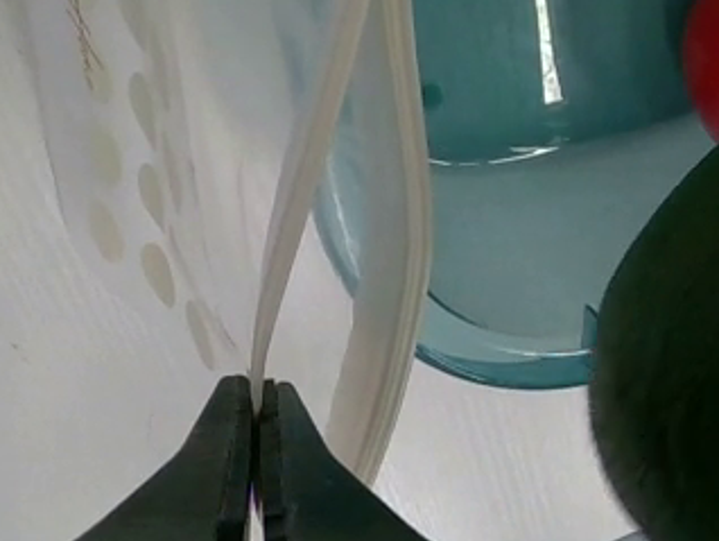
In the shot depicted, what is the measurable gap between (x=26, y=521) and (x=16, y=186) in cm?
13.2

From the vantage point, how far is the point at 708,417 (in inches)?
3.74

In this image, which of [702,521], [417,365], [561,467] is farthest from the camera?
[561,467]

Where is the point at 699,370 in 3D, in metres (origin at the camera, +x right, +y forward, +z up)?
(0.035, 0.095, -0.010)

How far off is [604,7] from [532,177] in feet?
0.20

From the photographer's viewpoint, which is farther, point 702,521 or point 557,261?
point 557,261

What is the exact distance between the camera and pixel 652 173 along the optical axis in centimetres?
32.3

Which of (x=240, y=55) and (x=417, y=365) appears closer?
(x=240, y=55)

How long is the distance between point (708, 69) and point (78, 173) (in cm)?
19.7

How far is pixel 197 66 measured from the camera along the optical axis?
0.841 ft

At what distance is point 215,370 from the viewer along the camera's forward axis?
31.4 cm

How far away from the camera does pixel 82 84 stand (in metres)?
0.26

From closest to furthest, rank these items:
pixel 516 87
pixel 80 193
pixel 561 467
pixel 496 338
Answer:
1. pixel 496 338
2. pixel 80 193
3. pixel 516 87
4. pixel 561 467

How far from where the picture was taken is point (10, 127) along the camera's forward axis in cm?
25.6

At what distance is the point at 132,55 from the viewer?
0.826ft

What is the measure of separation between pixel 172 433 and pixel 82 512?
0.05 m

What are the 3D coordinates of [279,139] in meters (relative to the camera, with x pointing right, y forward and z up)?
(-0.025, 0.270, 0.040)

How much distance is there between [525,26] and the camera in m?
0.30

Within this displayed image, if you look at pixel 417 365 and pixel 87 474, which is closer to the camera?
pixel 87 474

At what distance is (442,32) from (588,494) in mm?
226

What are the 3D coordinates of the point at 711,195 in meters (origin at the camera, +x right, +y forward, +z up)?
(0.036, 0.095, 0.008)

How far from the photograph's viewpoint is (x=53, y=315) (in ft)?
0.94
